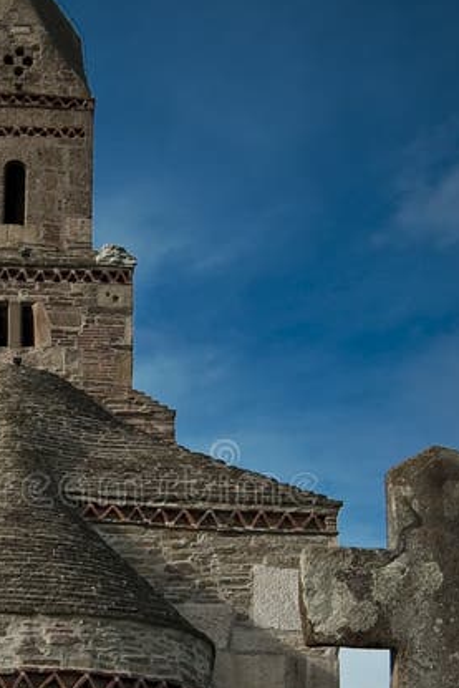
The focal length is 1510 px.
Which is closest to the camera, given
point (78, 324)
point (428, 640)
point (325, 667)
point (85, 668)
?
point (428, 640)

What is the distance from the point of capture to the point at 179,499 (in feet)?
56.7

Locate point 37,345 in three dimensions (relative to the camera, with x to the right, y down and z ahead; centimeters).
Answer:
(-269, 2, 2113)

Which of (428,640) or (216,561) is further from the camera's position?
(216,561)

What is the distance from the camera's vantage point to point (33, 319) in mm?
21299

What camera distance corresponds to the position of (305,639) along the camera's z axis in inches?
222

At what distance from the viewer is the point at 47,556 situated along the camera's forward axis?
568 inches

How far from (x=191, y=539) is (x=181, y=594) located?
2.25 ft

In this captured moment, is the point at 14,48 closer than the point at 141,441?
No

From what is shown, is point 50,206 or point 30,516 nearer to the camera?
point 30,516

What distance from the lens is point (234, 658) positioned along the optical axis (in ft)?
54.7

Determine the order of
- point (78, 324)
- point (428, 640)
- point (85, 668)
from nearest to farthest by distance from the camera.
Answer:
point (428, 640) → point (85, 668) → point (78, 324)

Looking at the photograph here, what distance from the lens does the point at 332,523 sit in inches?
699

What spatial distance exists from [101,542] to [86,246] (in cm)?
747

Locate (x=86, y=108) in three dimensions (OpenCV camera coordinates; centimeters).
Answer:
(-216, -354, 2310)

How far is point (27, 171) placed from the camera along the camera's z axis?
22635 mm

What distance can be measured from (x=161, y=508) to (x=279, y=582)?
1.59 metres

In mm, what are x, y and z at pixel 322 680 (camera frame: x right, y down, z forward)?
(1049, 3776, 16808)

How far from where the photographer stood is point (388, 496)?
18.8ft

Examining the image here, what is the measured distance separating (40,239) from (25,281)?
93 centimetres

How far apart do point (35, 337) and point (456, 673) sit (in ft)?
53.4

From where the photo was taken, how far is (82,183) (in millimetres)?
22603

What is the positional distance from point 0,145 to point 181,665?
10.9 metres
